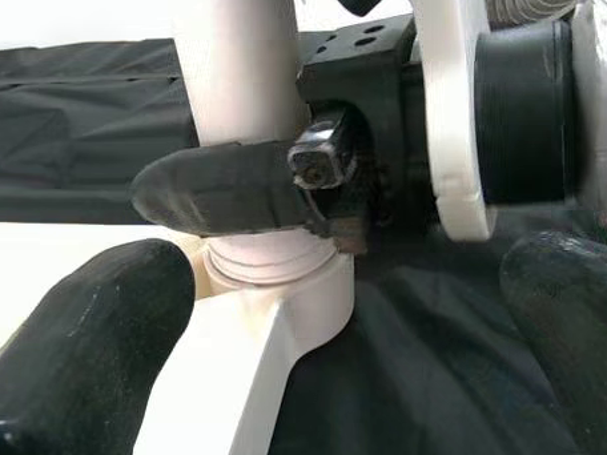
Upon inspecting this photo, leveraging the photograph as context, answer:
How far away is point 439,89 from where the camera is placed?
116 millimetres

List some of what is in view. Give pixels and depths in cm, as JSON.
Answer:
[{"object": "leg", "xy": [236, 33], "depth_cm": 16.4}]

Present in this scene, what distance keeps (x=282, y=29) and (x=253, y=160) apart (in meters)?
0.050

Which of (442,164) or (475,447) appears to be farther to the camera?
(475,447)

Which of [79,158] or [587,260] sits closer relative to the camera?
[587,260]

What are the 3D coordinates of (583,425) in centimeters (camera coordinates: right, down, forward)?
(4.0, 2.8, 7.7)

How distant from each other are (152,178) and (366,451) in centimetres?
11.1

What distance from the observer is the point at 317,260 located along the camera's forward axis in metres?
0.191

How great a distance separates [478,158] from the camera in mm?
122

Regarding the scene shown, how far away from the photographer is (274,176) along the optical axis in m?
0.139

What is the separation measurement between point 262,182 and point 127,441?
0.083 m

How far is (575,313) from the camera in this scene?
79mm

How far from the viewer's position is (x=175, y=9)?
0.171 metres

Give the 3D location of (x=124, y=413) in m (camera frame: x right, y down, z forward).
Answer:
(-0.023, 0.024, 0.069)

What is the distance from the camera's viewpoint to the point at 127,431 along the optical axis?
0.070m

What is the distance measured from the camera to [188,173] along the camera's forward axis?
0.522 feet

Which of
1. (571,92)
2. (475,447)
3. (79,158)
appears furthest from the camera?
(79,158)
